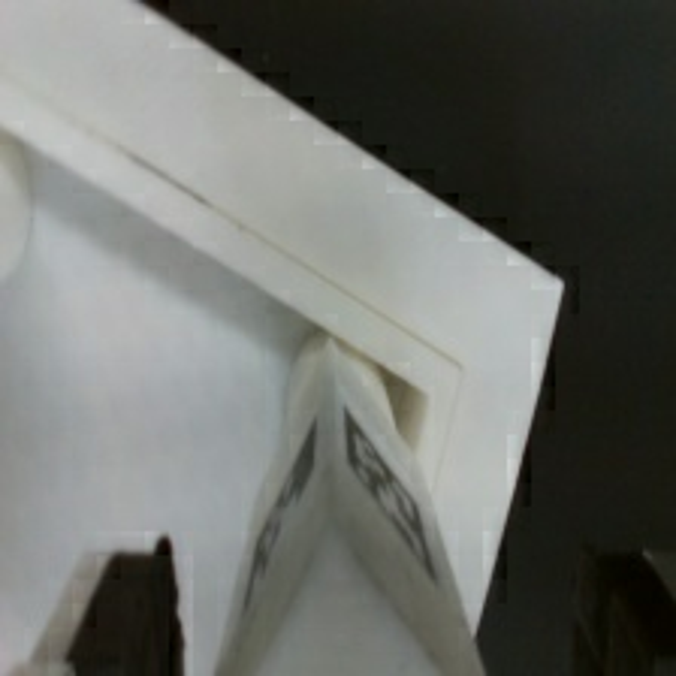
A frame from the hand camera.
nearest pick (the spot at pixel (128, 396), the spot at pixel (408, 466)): spot at pixel (408, 466)
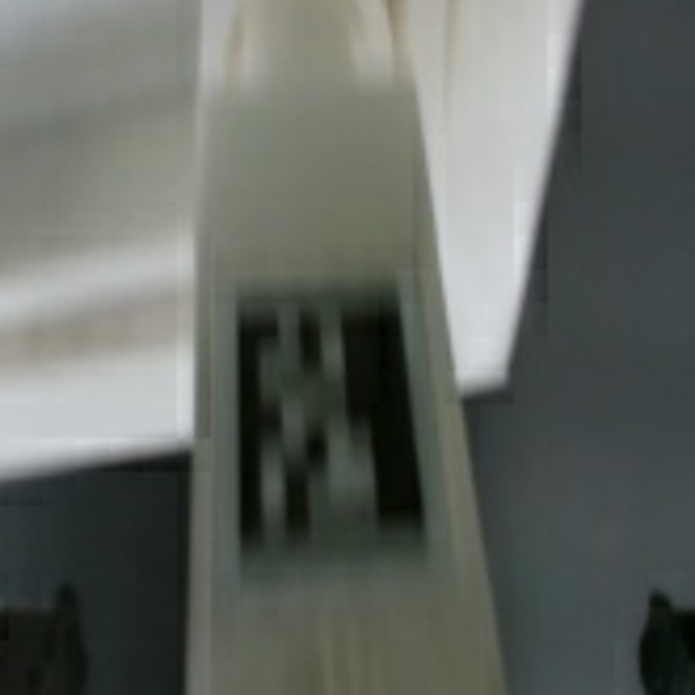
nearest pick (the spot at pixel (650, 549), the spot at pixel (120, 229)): spot at pixel (120, 229)
